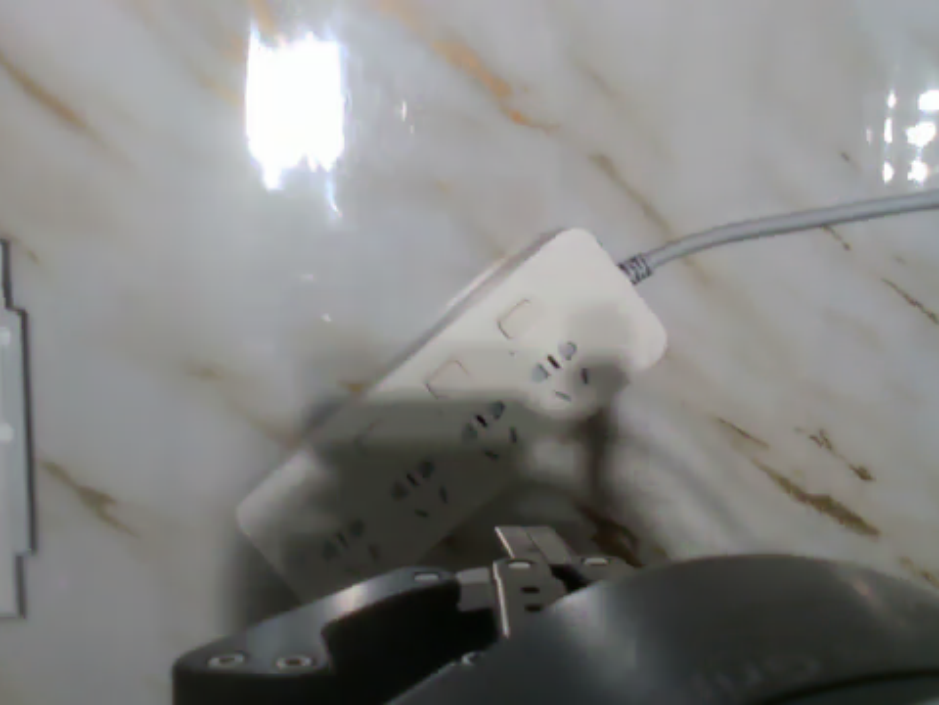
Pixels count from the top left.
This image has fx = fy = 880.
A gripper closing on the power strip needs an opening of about 7.5 cm.
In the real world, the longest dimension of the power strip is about 20.8 cm.
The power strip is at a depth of 40.6 cm.
